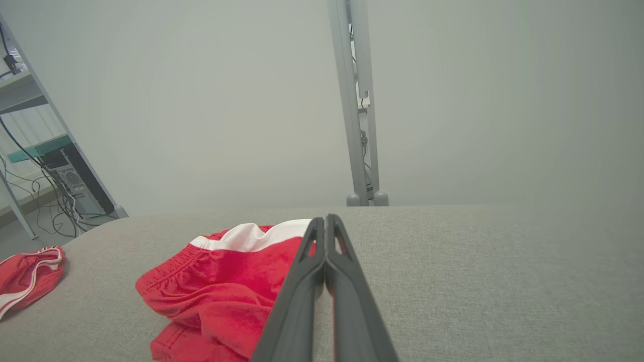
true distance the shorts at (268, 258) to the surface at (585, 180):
70.4 cm.
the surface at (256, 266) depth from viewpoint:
24.0 cm.
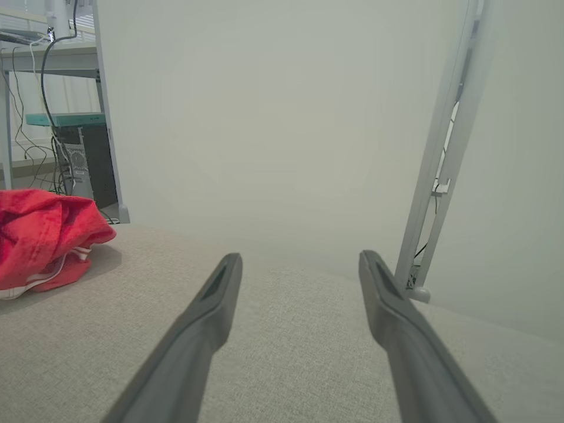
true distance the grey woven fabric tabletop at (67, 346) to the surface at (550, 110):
75.0 cm.
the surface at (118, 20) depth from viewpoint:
81.9 cm.
